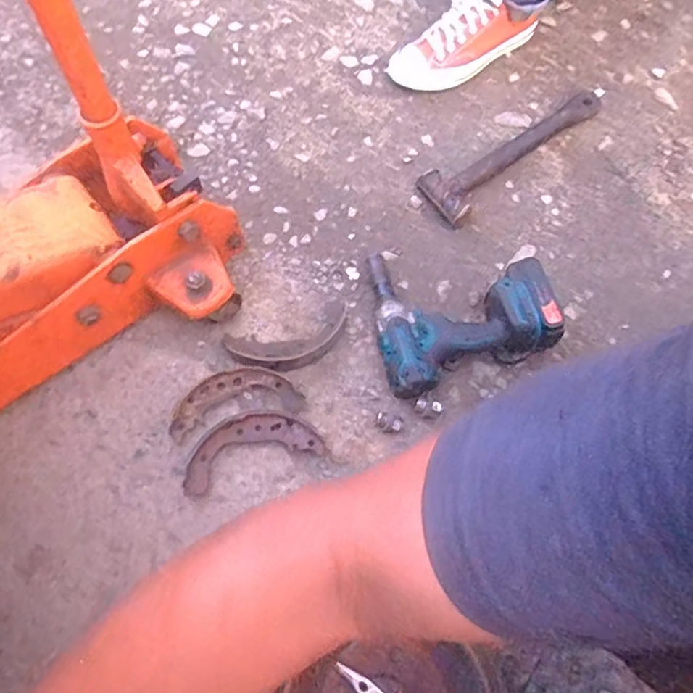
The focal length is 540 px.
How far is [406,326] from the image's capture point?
0.704 m

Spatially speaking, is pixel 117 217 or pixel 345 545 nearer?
pixel 345 545

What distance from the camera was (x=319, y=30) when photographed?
3.153 ft

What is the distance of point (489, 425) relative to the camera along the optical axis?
238 mm

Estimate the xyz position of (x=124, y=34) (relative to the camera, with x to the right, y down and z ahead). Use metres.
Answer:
(-0.385, -0.541, 0.945)

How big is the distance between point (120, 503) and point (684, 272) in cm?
83.7

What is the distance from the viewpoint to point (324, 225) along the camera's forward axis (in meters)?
0.837

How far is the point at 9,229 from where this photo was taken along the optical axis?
0.610 metres

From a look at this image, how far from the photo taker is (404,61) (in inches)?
35.78

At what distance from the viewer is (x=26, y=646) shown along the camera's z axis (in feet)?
1.995

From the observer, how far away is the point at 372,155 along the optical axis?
2.877 ft

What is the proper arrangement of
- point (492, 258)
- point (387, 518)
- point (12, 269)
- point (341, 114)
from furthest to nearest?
point (341, 114)
point (492, 258)
point (12, 269)
point (387, 518)

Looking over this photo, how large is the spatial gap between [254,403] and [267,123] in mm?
477

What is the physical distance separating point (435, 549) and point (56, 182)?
0.655m

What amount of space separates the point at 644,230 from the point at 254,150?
2.025 ft

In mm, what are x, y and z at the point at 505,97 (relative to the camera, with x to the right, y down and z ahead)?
(264, -413, 904)

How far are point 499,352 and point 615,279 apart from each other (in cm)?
22.7

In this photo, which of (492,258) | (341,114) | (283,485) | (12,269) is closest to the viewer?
(12,269)

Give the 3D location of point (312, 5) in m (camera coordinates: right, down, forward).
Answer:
(-0.062, -0.617, 0.985)

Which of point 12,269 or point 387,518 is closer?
point 387,518

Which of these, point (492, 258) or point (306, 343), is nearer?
point (306, 343)

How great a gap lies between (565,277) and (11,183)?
2.778ft

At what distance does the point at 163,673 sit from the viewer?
24.6 centimetres
